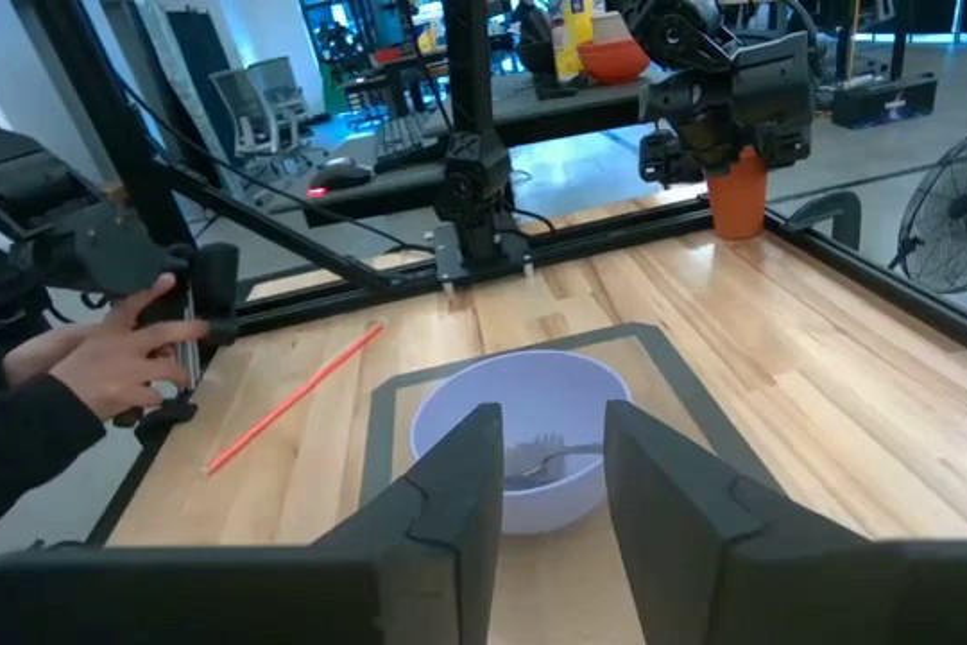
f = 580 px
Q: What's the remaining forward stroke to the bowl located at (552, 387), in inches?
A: roughly 12.1 in
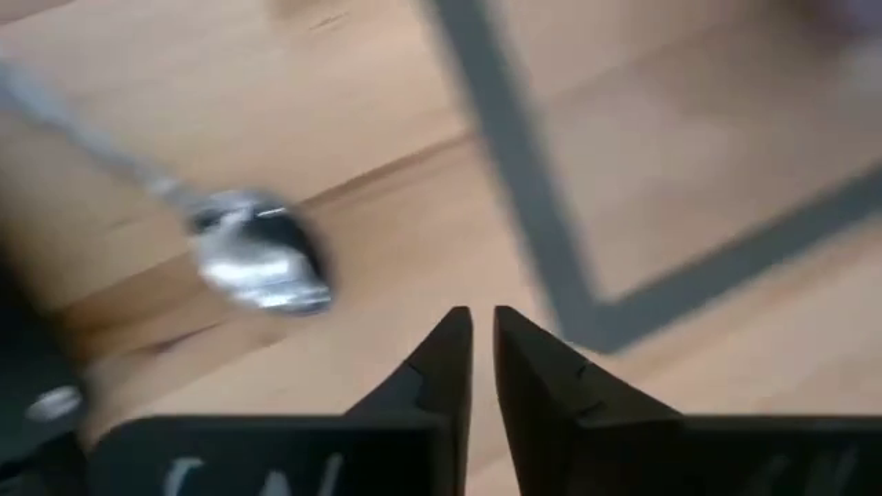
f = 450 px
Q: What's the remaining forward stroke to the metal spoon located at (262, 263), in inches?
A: roughly 2.6 in
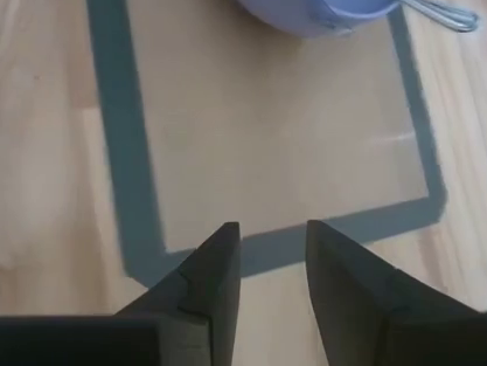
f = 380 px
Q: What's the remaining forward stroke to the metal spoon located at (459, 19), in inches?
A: roughly 5.9 in
